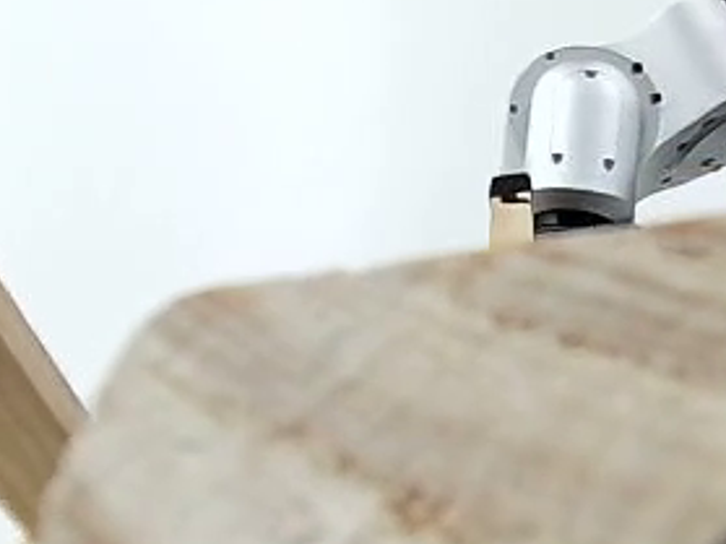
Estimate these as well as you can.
The z-distance from the camera to the surface at (316, 95) is 594 mm.
Comparing the surface at (282, 248) with the surface at (722, 154), the object at greater depth is the surface at (282, 248).
The camera depth at the surface at (162, 321) is 57 mm.
Seen from the camera, the surface at (620, 144) lies at a depth of 298 mm.
The depth of the surface at (703, 121) is 309 mm.
